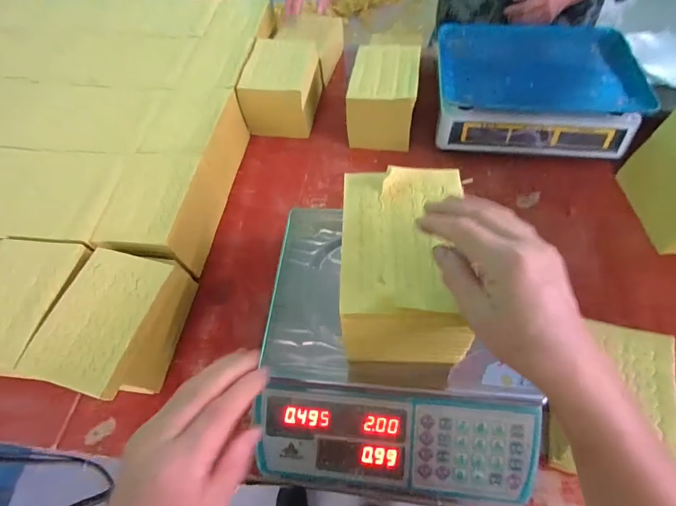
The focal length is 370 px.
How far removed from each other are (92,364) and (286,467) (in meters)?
0.239

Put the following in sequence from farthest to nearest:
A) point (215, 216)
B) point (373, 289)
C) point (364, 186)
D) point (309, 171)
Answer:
point (309, 171)
point (215, 216)
point (364, 186)
point (373, 289)

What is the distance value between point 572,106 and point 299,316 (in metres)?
0.555

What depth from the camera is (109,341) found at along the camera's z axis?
41.0cm

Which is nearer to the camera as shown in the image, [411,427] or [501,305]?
[501,305]

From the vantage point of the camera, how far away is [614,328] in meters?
0.449

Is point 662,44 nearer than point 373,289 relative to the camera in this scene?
No

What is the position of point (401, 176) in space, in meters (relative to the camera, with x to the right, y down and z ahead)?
(0.066, -0.080, 0.380)

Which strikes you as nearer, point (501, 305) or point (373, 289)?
point (501, 305)

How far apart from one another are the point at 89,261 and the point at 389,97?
50.0 cm

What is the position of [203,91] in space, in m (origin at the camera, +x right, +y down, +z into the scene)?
(-0.228, -0.273, 0.621)

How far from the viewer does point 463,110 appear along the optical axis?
0.612m

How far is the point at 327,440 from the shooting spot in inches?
15.57

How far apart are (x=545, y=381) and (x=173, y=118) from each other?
60.9cm

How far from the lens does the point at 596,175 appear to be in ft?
2.033

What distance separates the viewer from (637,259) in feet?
1.773

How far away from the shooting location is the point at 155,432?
244 mm

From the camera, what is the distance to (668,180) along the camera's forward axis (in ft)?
1.701

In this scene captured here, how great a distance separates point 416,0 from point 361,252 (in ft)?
8.189

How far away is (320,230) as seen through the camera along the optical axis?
19.25 inches

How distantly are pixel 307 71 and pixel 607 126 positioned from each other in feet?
1.698

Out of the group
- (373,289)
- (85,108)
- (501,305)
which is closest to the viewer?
(501,305)

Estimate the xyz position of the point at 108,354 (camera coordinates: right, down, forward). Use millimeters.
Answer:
(-252, 112, 404)
